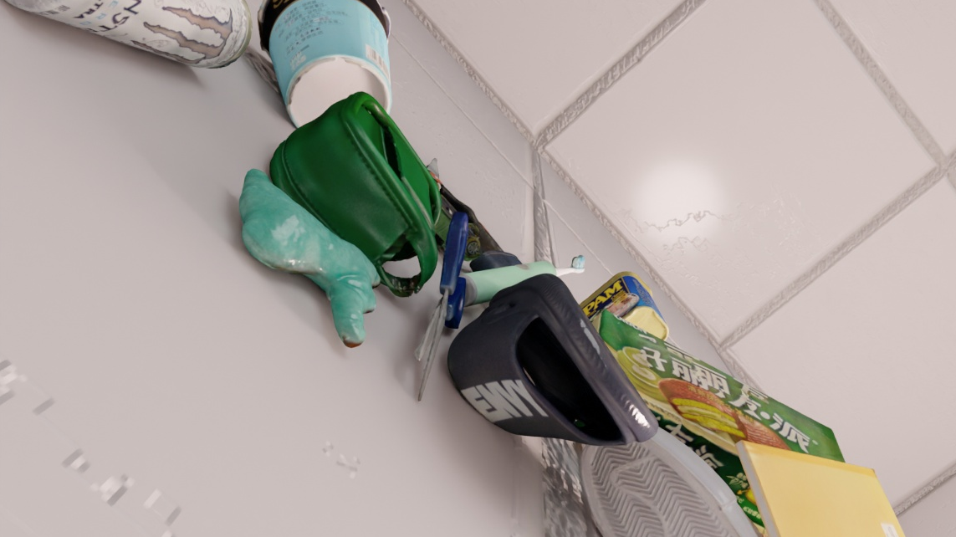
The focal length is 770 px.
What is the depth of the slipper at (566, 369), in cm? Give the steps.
Opposite edges: (518, 283), (627, 444)
Physical size parallel to the image plane ~ 12.6 cm
Size in pixels = sqrt((627 - 518)**2 + (444 - 283)**2) = 194 px
Depth = focal length * physical size / size in pixels = 770 * 12.6 / 194 = 50.0 cm
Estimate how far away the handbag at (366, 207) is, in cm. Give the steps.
Opposite edges: (288, 136), (434, 272)
Physical size parallel to the image plane ~ 13.3 cm
Size in pixels = sqrt((434 - 288)**2 + (272 - 136)**2) = 200 px
Depth = focal length * physical size / size in pixels = 770 * 13.3 / 200 = 51.2 cm
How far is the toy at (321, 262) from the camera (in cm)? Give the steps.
Opposite edges: (242, 183), (375, 309)
Physical size parallel to the image plane ~ 9.5 cm
Size in pixels = sqrt((375 - 242)**2 + (309 - 183)**2) = 183 px
Depth = focal length * physical size / size in pixels = 770 * 9.5 / 183 = 40.0 cm
